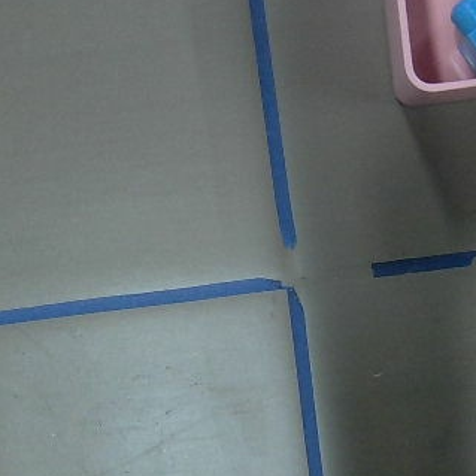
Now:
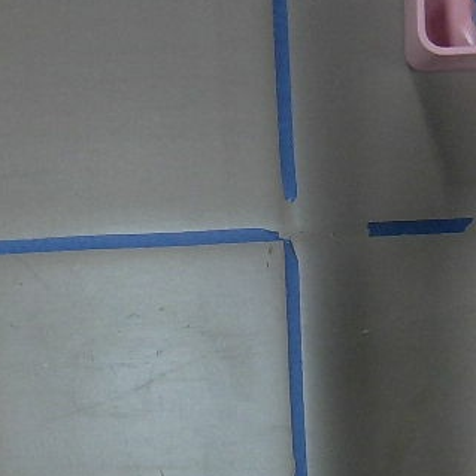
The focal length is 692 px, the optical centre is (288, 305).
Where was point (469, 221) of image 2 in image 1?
[474, 254]
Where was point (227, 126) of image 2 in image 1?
[220, 177]
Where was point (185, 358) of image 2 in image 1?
[195, 417]
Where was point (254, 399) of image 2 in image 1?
[268, 453]
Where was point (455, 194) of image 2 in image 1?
[458, 228]
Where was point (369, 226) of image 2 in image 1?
[372, 266]
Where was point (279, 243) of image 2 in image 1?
[282, 292]
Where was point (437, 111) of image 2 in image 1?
[432, 145]
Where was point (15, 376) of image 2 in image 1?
[22, 448]
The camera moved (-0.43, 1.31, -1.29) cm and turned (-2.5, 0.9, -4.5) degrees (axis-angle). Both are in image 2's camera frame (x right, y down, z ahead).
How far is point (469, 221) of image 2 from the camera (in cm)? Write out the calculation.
Match in image 1: (474, 254)
Lens distortion: small
Without the rotation = (474, 254) rotated by (2.5, -0.9, 4.5) degrees = (468, 238)
Shift in y = 238 - 221 = 17 px
Pixels from centre = 238 - 305 = -67 px
Depth = (focal length * move down - pixels from centre * move ahead) / shift = (692 * 1.31 - (-67) * (-1.29)) / 17 = (906.52 - 86.43) / 17 = 820.09 / 17 = 48.2 cm
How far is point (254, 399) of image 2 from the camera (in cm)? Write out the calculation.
Match in image 1: (268, 453)
Lens distortion: small
Without the rotation = (268, 453) rotated by (2.5, -0.9, 4.5) degrees = (247, 419)
Shift in y = 419 - 399 = 20 px
Pixels from centre = 419 - 305 = 114 px
Depth = (focal length * move down - pixels from centre * move ahead) / shift = (692 * 1.31 - 114 * (-1.29)) / 20 = (906.52 - (-147.06)) / 20 = 1053.58 / 20 = 52.7 cm
